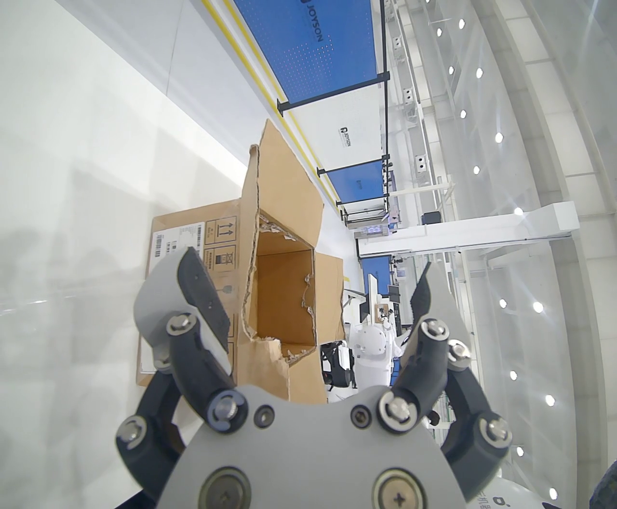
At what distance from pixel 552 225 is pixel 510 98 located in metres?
2.92

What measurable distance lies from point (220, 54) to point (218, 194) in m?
1.71

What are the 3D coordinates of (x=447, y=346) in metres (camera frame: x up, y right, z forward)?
(-0.033, 0.047, 0.080)

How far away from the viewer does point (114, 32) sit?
83.7 cm

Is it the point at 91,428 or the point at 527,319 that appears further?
the point at 527,319

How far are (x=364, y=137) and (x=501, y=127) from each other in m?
4.32

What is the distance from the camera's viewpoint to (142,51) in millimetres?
964

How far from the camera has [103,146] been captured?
283mm

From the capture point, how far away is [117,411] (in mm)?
264

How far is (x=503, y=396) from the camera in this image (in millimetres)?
5405

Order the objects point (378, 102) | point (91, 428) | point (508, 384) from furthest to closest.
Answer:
point (508, 384)
point (378, 102)
point (91, 428)

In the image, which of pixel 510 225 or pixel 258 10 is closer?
pixel 258 10

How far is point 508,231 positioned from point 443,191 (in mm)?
2104

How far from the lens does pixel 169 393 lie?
0.08m

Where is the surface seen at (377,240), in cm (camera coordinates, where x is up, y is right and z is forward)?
(37.1, 171.7, 620.1)

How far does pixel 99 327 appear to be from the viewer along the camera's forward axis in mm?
260

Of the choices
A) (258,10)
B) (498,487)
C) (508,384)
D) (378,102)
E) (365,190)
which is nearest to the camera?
(498,487)

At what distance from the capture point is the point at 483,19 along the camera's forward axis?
4.76 m

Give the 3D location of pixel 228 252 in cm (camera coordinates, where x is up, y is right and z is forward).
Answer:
(0.2, -10.3, 27.8)

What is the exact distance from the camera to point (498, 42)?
467.3cm

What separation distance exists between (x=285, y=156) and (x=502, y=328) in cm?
736.0

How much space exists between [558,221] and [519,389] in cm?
399.8
